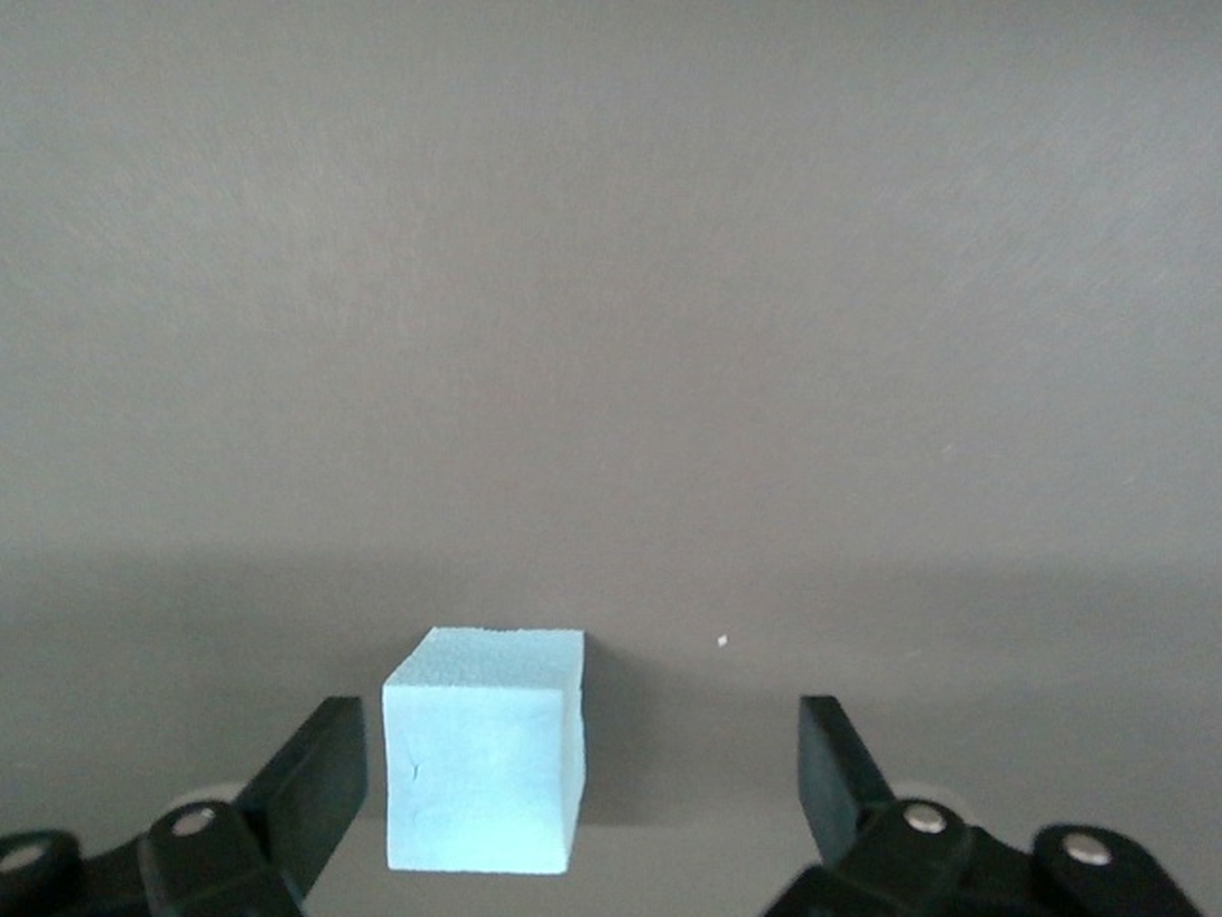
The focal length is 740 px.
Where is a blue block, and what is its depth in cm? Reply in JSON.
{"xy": [484, 749], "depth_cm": 23.2}
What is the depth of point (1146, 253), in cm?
27.0
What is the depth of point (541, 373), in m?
0.28
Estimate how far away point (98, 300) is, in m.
0.28
